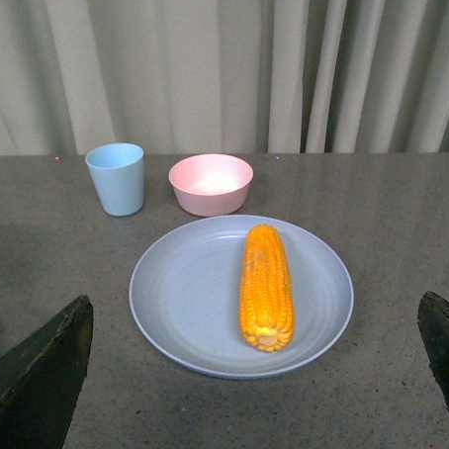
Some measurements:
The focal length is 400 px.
[request] Locate the cob in 3D relative to the camera. Output x, y, z in metres, where the axes are x right, y down, z forward.
[reply] [0.040, 0.064, 0.363]
